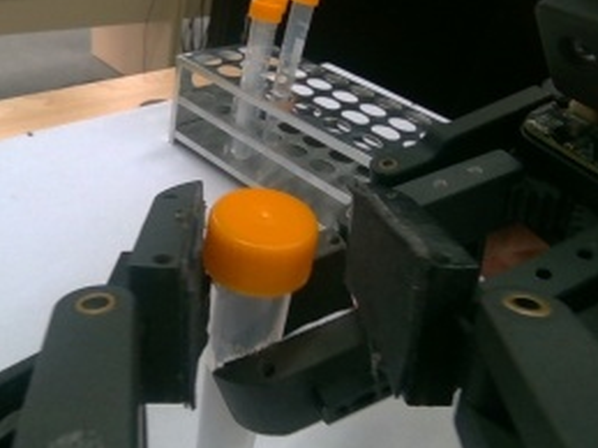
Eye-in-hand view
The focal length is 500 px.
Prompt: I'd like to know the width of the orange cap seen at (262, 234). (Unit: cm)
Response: 1.9 centimetres.

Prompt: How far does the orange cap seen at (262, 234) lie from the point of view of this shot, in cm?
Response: 8.9 centimetres.

